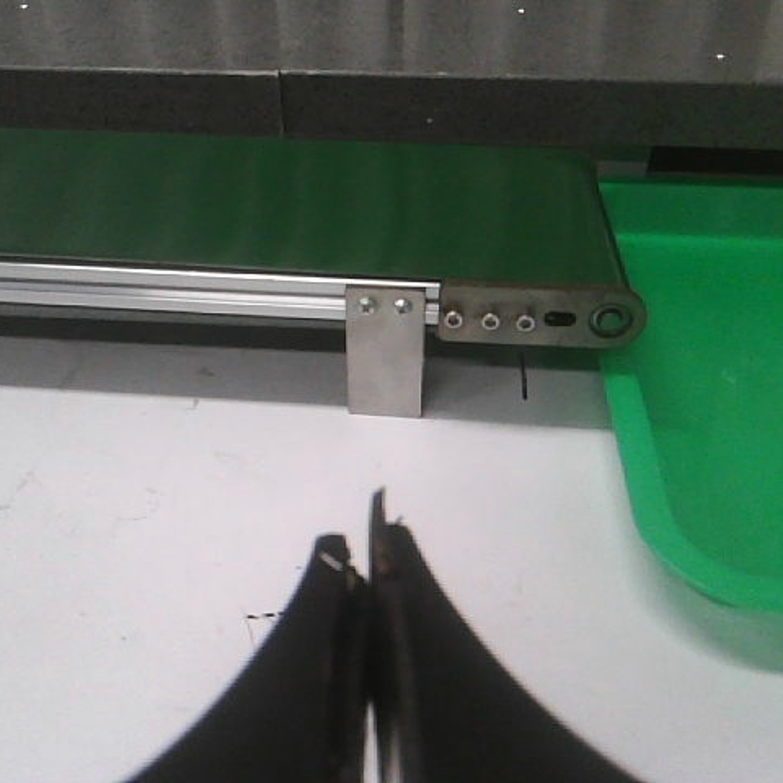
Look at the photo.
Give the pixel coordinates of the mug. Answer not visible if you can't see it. not visible
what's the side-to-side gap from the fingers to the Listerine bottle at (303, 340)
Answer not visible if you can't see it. not visible
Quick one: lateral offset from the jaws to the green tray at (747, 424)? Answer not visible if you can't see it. Right 6.7in
